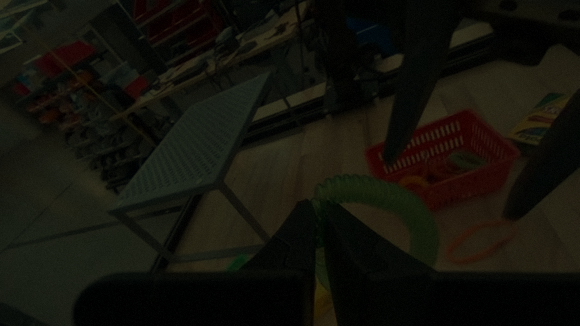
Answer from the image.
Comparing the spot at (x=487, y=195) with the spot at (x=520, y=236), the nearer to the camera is the spot at (x=520, y=236).
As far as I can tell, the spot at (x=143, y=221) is 2.49 m from the camera.
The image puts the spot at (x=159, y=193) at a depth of 0.42 m.
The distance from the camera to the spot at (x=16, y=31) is 3.86 m.
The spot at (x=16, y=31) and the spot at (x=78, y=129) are 2.45 m apart.
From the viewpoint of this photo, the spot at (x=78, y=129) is 2.74 m away.
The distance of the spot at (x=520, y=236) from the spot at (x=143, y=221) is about 2.69 m.
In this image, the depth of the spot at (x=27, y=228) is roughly 3.72 m.
